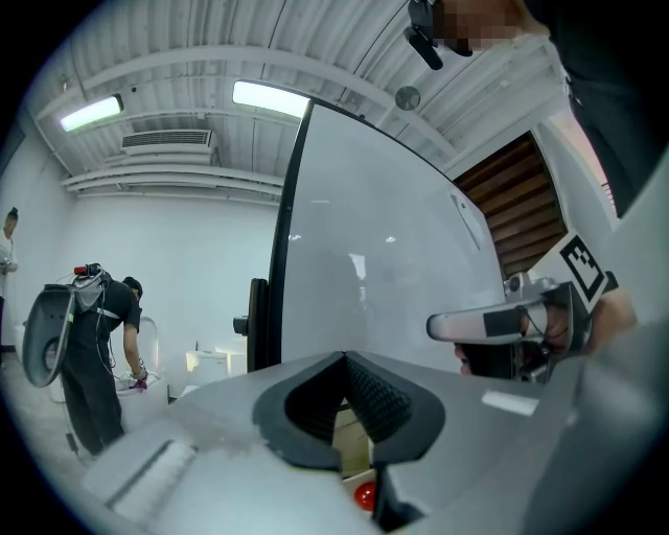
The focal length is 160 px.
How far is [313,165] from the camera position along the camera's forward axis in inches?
10.56

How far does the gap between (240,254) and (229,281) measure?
0.354m

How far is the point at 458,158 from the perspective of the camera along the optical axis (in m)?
1.232

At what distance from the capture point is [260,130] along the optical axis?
4.037 ft

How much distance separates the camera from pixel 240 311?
160.8cm

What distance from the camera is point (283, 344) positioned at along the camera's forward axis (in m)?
0.177

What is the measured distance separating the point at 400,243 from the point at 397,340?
191 millimetres

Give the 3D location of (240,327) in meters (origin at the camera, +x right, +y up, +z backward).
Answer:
(-0.111, -0.067, -0.158)

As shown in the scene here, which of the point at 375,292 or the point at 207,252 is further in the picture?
the point at 207,252

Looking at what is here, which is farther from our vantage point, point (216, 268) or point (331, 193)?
point (216, 268)

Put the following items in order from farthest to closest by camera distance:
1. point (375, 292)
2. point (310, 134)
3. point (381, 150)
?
point (381, 150) > point (310, 134) > point (375, 292)

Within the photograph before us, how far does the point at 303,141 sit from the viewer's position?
0.275 meters

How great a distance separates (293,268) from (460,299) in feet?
1.488

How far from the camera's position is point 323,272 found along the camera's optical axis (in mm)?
226

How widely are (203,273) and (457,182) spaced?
3351 mm

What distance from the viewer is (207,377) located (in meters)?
1.034

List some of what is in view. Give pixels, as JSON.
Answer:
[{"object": "red cap", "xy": [364, 494]}, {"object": "box", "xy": [352, 438]}]

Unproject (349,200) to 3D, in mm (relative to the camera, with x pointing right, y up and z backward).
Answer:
(22, 133, -285)
